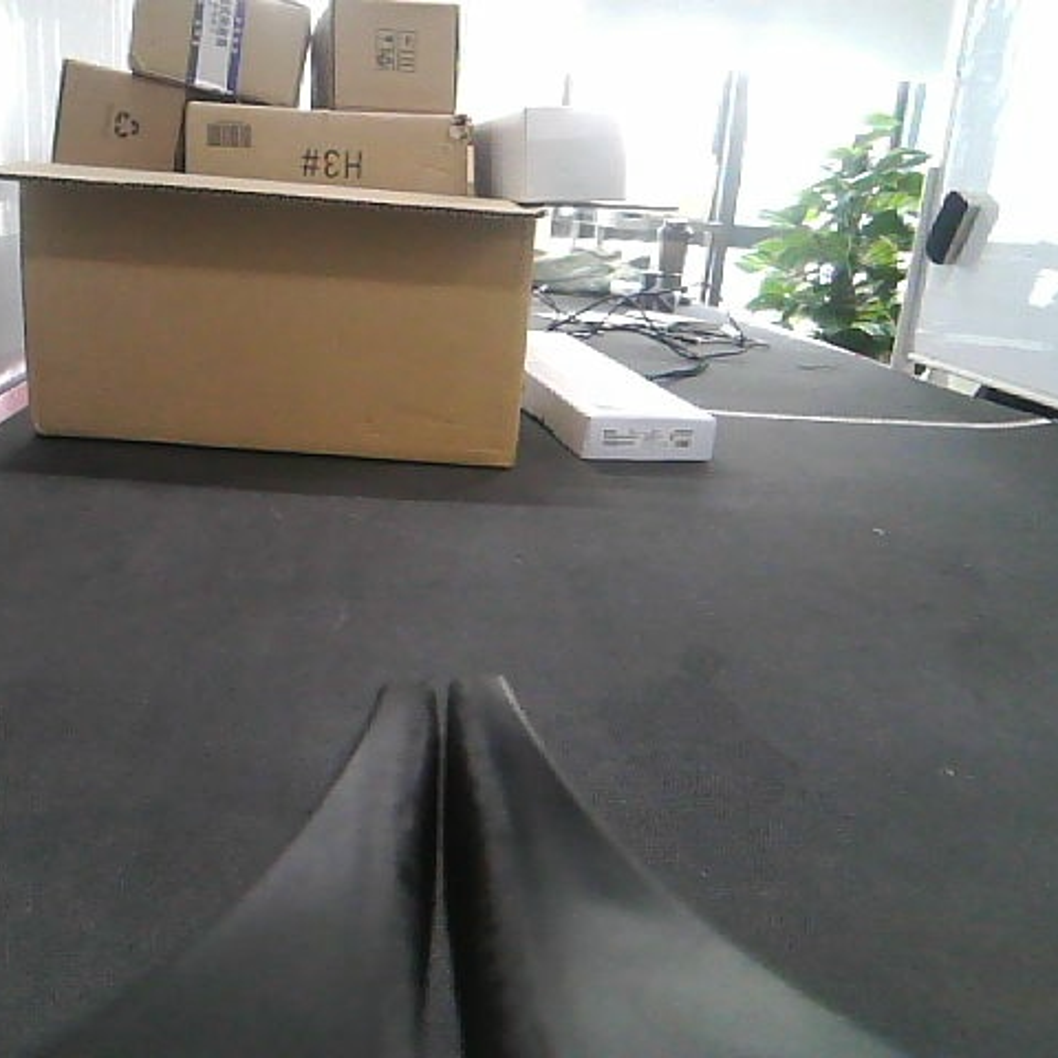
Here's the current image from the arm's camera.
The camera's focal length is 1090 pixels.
depth of the cardboard box at (210,309)	95.2 centimetres
longest extent of the cardboard box at (210,309)	43.5 centimetres
